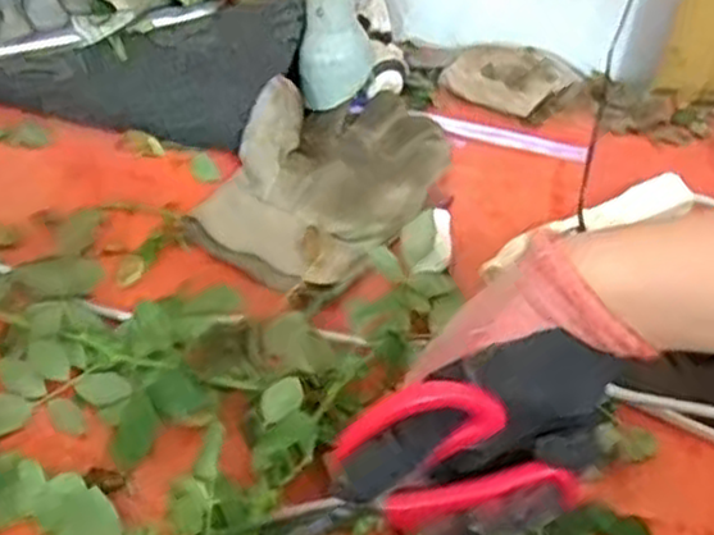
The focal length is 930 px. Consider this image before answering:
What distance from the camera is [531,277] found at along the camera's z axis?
365 millimetres

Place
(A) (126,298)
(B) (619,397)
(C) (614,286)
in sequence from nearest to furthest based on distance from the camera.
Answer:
(C) (614,286) < (B) (619,397) < (A) (126,298)

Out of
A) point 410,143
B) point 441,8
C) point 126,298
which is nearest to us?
point 126,298

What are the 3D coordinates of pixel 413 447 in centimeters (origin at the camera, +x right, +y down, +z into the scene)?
(2.2, 7.0, 36.4)

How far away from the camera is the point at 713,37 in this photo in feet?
2.936

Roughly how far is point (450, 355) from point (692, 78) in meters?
0.657

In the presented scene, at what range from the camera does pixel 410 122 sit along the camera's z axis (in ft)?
2.654

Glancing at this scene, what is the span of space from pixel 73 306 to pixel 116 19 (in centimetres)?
30.4

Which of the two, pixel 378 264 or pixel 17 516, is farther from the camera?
pixel 378 264

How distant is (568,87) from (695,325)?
1.899 feet

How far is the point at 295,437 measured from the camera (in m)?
0.513

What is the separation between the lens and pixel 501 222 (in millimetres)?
760

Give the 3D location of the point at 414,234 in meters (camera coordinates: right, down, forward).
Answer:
(0.042, -0.024, 0.674)

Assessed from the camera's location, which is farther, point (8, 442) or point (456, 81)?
point (456, 81)

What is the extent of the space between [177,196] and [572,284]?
0.470 meters

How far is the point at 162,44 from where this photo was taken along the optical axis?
787 millimetres

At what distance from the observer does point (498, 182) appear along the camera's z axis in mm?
791

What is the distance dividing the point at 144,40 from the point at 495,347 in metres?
0.529

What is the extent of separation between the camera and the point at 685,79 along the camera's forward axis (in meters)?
0.918

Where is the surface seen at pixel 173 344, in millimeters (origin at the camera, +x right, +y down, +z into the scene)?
(-123, 52, 622)

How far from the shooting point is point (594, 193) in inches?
31.85

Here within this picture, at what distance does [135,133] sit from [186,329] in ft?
0.790
